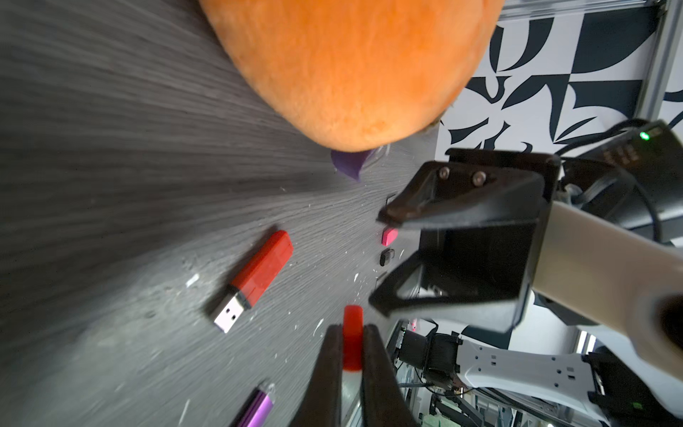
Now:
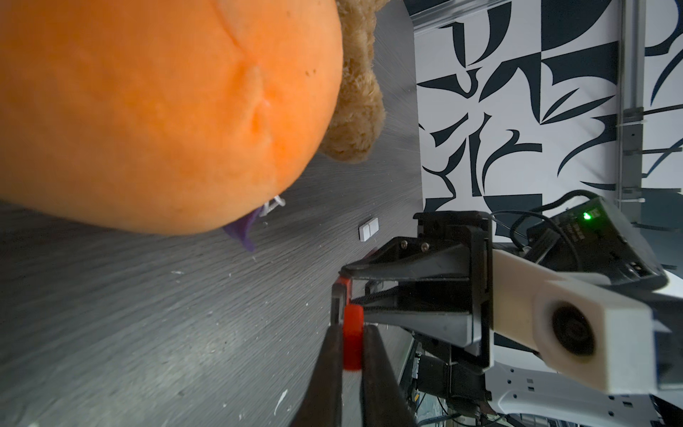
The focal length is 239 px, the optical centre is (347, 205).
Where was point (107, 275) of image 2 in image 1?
[249, 173]
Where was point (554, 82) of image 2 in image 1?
[575, 106]
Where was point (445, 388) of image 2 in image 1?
[424, 361]
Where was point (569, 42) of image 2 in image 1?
[598, 71]
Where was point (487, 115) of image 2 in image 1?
[506, 124]
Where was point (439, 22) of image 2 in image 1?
hidden
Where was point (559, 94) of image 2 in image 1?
[577, 118]
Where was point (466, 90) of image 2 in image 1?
[492, 95]
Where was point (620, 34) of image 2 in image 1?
[646, 74]
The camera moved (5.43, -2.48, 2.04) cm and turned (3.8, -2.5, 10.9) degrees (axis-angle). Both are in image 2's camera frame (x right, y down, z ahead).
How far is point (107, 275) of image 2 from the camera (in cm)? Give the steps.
Match in image 1: (249, 173)
Lens distortion: small
With the camera's turn undone = (249, 173) rotated by (-3.8, 2.5, -10.9) degrees = (259, 207)
Parallax in x = 259 − 107 = 152 px
Pixels from centre = 259 − 347 = -88 px
Depth = (focal length × move right − pixels from centre × move ahead) ÷ parallax = (239 × 5.43 − (-88) × 2.04) ÷ 152 = (1297.77 − (-179.52)) ÷ 152 = 1477.29 ÷ 152 = 9.7 cm
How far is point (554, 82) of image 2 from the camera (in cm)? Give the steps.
Match in image 1: (575, 106)
Lens distortion: small, but non-square pixels can throw off triangulation
Estimated depth ≈ 59.2 cm
